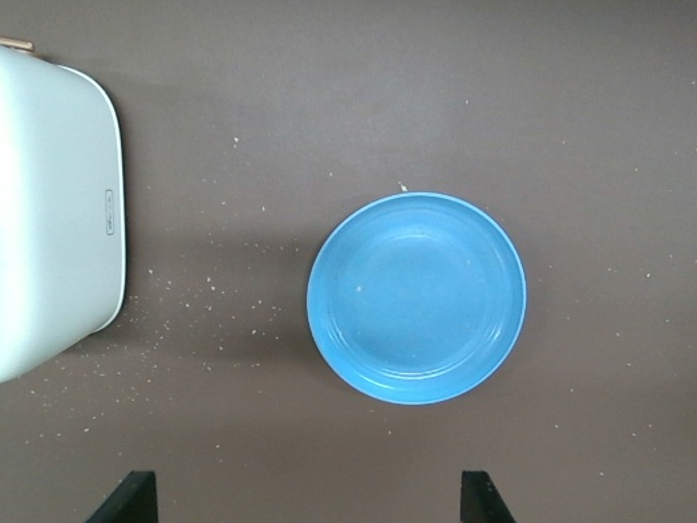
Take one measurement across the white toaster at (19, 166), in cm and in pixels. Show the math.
Real size ≈ 21.2 cm
Endpoints: (19, 49), (19, 374)
Apparent size = 374 - 49 = 325 px
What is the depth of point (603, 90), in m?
0.45
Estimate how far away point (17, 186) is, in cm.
30.7
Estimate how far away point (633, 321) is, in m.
0.50
